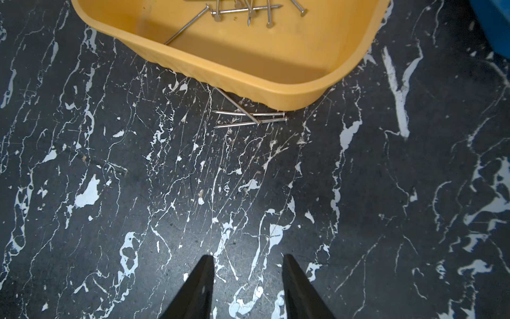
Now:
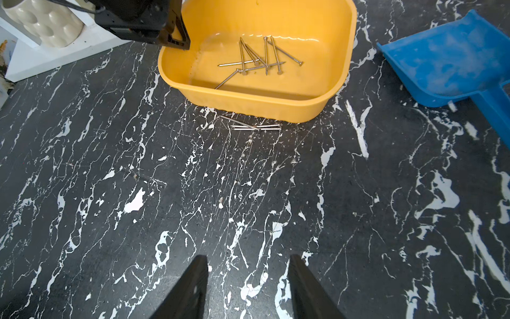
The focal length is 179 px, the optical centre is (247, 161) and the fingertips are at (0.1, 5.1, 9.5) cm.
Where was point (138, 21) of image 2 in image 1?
out of view
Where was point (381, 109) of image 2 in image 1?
[436, 62]
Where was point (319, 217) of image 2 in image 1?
[332, 219]
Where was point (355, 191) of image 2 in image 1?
[385, 186]
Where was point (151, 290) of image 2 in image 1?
[119, 302]
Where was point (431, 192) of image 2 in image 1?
[492, 189]
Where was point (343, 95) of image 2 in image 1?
[379, 38]
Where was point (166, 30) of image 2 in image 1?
out of view
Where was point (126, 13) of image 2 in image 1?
out of view
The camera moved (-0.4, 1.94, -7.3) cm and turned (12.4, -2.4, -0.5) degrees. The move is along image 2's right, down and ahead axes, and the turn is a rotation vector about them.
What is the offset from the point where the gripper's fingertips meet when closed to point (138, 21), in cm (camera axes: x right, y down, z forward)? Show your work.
Match in image 1: out of view, so can't triangulate
Estimated depth ≈ 20.8 cm
Right of the camera ≈ -12.7 cm
Down from the camera ≈ -15.2 cm
Offset = (right, down, depth) - fingertips = (-12.7, -15.2, 20.8) - (0.1, 5.1, 9.5) = (-12.8, -20.3, 11.3) cm
Is that point where the fingertips would close? no
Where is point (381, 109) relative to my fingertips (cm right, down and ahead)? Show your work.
Match in image 1: (436, 62)
Lens distortion: small
Without the rotation = (436, 62) rotated by (-12.4, 2.4, 0.5) degrees = (435, 106)
Disparity in x = 435 - 381 = 54 px
Pixels from centre = 435 - 247 = 188 px
Depth = (focal length × move right - pixels from centre × move ahead) / disparity = (179 × (-0.4) - 188 × (-7.3)) / 54 = (-71.6 - (-1372.4)) / 54 = 1300.8 / 54 = 24.1 cm
Right of the camera ≈ 18.1 cm
Down from the camera ≈ -6.5 cm
Offset = (right, down, depth) - fingertips = (18.1, -6.5, 24.1) - (0.1, 5.1, 9.5) = (18.0, -11.6, 14.6) cm
Is that point where the fingertips would close? no
